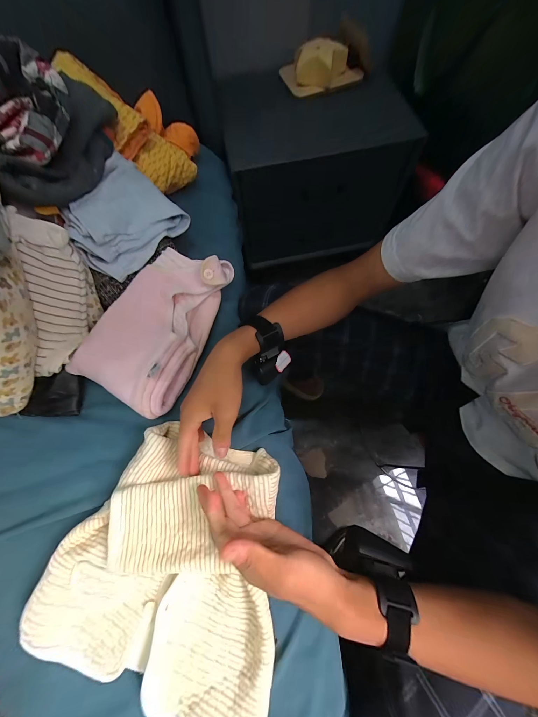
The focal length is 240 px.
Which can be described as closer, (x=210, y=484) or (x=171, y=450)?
(x=210, y=484)

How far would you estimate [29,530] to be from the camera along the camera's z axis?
319 mm

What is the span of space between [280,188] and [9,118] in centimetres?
52.7

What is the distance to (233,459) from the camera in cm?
33.1

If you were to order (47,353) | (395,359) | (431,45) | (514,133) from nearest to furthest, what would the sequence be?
(514,133) < (47,353) < (395,359) < (431,45)

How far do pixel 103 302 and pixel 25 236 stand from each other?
115 millimetres

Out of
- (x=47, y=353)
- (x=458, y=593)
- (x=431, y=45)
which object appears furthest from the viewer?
(x=431, y=45)

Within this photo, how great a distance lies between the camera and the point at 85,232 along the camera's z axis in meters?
0.338

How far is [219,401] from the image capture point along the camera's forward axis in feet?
0.928

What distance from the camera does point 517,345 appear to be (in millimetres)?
238

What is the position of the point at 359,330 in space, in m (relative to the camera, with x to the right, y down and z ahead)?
(0.151, -0.046, 0.405)

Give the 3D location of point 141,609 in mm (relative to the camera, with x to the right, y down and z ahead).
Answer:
(-149, 293, 283)

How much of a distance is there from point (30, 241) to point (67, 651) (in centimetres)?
48.1

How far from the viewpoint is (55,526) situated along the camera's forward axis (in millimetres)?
316

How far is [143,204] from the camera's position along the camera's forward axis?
0.410 meters

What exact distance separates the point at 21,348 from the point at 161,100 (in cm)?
80.0

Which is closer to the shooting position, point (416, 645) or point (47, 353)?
point (416, 645)

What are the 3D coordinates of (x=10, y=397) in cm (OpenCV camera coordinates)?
(-31.7, 4.8, 29.7)

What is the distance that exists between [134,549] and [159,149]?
0.648 meters

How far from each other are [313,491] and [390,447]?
0.287 meters

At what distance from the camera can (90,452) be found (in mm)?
356

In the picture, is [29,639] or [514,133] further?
[29,639]

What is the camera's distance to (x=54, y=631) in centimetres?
27.1
